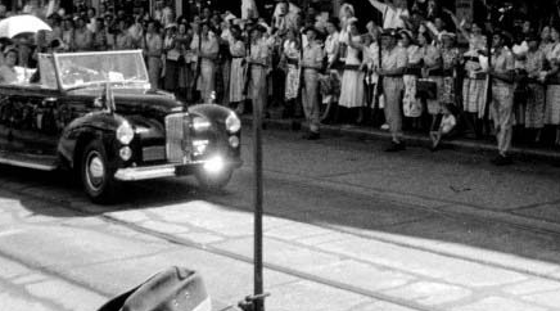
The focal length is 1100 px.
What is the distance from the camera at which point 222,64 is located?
64.5 feet

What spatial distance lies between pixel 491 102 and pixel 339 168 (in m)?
2.55

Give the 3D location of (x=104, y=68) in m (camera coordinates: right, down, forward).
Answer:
(-2.08, -1.03, 12.97)

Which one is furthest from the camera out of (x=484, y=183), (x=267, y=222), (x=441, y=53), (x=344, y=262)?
(x=441, y=53)

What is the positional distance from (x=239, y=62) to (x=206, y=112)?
7.09 metres

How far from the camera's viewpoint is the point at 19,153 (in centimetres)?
1307

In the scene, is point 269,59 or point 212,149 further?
point 269,59

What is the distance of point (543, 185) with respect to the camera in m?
12.6

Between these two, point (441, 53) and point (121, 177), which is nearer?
point (121, 177)

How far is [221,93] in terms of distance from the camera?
20.0 meters

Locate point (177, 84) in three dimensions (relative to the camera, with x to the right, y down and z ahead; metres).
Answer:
(-1.95, -1.36, 20.91)

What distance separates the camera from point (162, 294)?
2.73 m

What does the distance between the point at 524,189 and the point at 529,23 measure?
17.3ft

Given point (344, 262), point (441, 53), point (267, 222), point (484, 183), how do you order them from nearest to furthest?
point (344, 262), point (267, 222), point (484, 183), point (441, 53)

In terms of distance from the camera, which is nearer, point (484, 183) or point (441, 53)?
point (484, 183)

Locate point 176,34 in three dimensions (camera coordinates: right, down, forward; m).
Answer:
(-1.96, -2.30, 20.73)

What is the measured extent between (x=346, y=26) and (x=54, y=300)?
1070cm

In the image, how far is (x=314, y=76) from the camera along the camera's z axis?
17.1 metres

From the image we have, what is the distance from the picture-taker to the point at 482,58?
1533 cm

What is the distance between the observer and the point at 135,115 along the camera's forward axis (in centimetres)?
1196

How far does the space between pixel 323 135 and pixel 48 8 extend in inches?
481

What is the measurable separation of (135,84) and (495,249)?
5182 mm

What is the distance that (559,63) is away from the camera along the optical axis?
14621 mm
